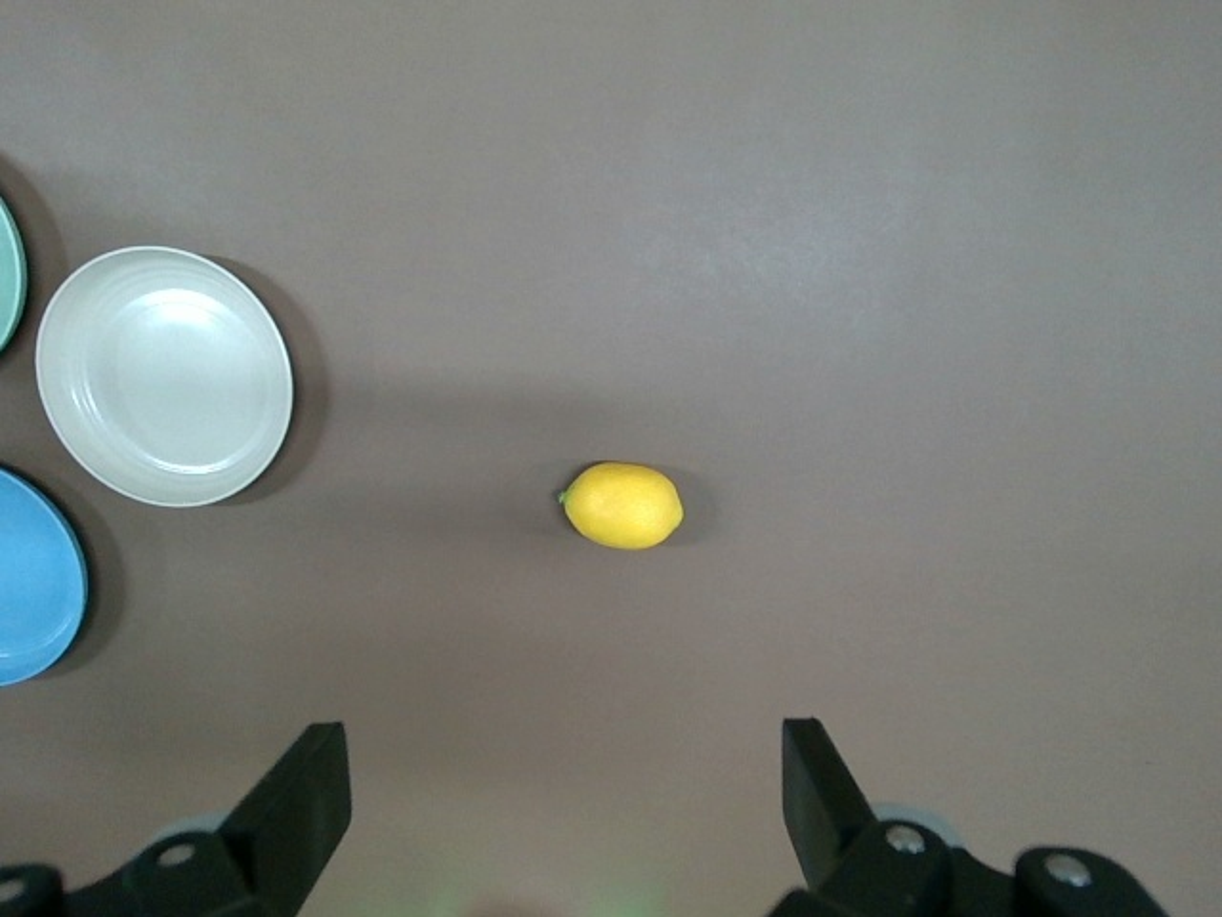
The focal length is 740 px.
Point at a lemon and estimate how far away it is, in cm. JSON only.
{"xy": [621, 505], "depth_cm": 52.9}
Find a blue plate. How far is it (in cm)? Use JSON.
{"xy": [44, 581], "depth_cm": 60.7}
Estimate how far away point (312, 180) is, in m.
0.548
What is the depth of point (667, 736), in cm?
62.7
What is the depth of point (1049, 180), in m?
0.526
